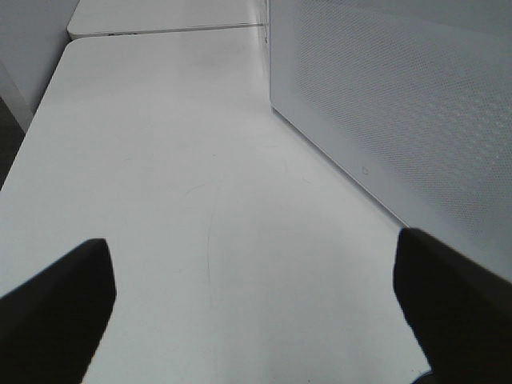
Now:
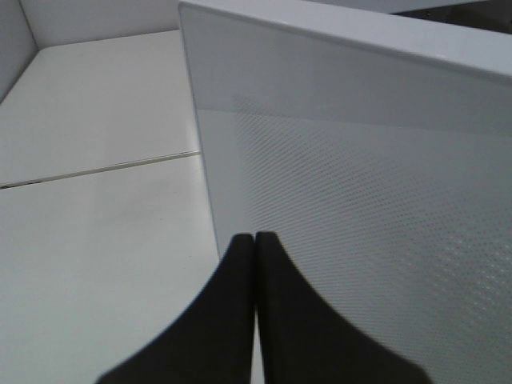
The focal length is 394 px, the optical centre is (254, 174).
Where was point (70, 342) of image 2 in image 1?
[172, 131]
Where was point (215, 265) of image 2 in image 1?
[265, 101]
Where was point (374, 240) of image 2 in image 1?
[365, 57]
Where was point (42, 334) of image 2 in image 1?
[153, 125]
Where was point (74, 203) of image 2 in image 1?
[164, 51]
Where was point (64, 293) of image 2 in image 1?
[164, 105]
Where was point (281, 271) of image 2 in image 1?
on the gripper
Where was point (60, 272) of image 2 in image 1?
[160, 93]
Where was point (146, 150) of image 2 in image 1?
[217, 18]
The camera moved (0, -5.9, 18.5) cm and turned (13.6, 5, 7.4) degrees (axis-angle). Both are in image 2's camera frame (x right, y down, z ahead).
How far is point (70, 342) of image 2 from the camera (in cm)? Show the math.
Same point in image 1: (172, 131)
Lens distortion: small
Without the rotation = (172, 131) rotated by (-13.6, -5, -7.4) degrees = (136, 238)
Shift in y = 238 - 342 = -104 px
Pixels from centre = 238 - 174 = 64 px
Depth = (focal length · move down - pixels from centre · move ahead) / shift = (394 · (-5.9) - 64 · 18.5) / (-104) = (-2324.6 - 1184) / (-104) = -3508.6 / (-104) = 33.7 cm
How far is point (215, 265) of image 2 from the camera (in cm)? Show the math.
Same point in image 1: (265, 101)
Lens distortion: small
Without the rotation = (265, 101) rotated by (-13.6, -5, -7.4) degrees = (227, 197)
Shift in y = 197 - 265 = -68 px
Pixels from centre = 197 - 174 = 23 px
Depth = (focal length · move down - pixels from centre · move ahead) / shift = (394 · (-5.9) - 23 · 18.5) / (-68) = (-2324.6 - 425.5) / (-68) = -2750.1 / (-68) = 40.4 cm
